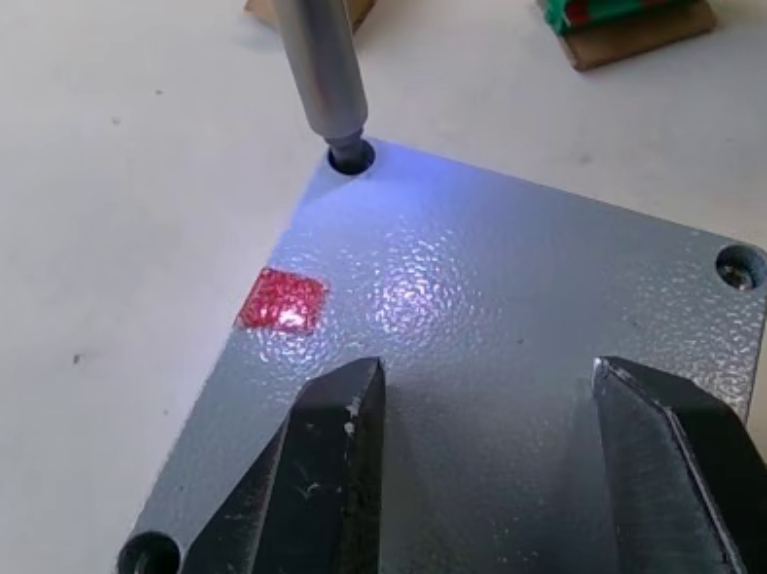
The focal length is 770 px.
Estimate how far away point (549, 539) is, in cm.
9.5
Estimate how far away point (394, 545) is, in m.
0.095
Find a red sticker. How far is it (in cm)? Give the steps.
Location: (287, 302)
Edge pixels: (249, 295), (320, 313)
Size in the image = √((320 − 249)² + (313 − 295)²) = 73 px
Physical size ≈ 1.1 cm
Depth = focal length × physical size ÷ size in the image = 770 × 1.1 ÷ 73 = 11.6 cm
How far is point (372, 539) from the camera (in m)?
0.082
